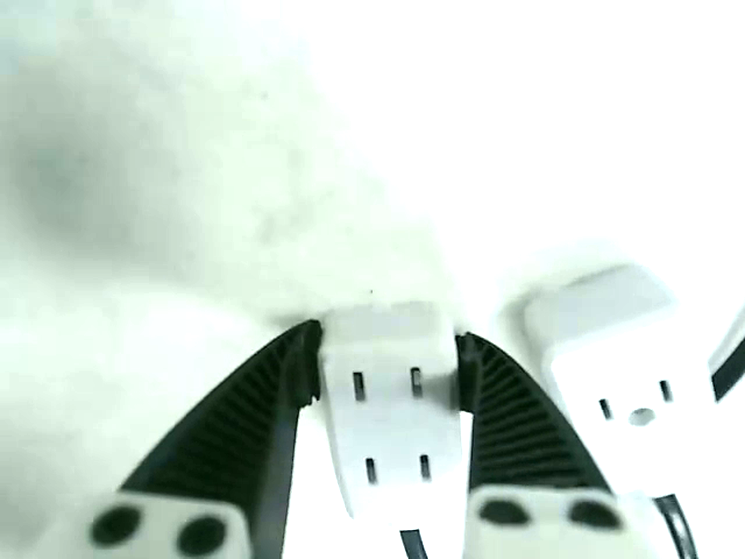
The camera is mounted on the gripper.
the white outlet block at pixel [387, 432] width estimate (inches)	1.2
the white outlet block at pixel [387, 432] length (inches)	2.2
